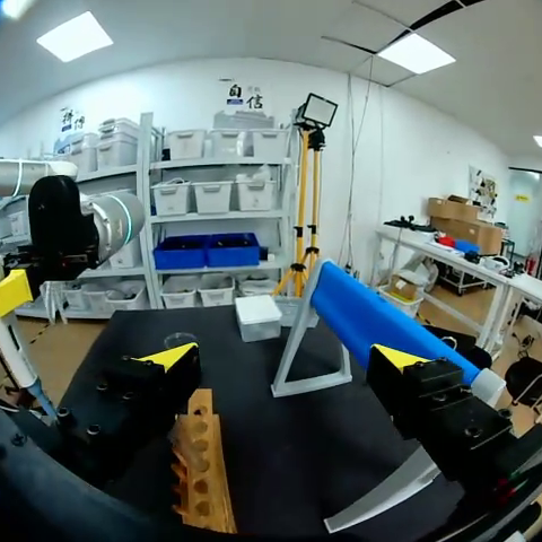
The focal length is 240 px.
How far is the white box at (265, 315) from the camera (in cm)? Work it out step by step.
Real size ≈ 11.1 cm
Endpoints: (237, 321), (281, 313)
Apparent size = √((281 - 237)² + (321 - 313)²) = 45 px
Distance from the camera = focal length × real size / apparent size = 240 × 11.1 / 45 = 59.2 cm
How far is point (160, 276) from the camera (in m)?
1.884
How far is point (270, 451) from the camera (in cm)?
28.7
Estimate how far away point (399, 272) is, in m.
2.710
